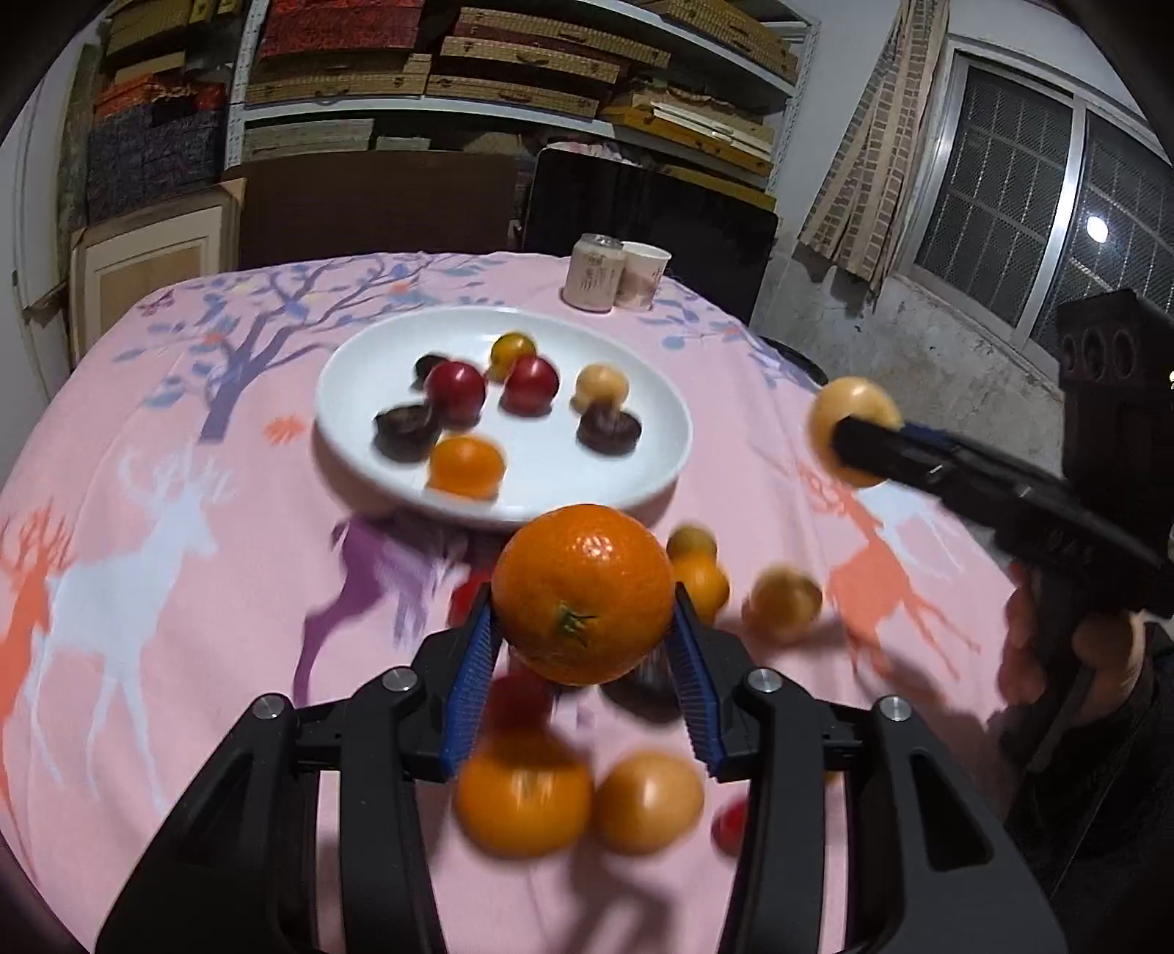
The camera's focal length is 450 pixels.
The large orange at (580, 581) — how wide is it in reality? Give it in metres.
0.042 m
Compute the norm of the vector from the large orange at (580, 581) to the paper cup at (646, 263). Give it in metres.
0.523 m
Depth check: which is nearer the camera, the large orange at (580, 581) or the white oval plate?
the large orange
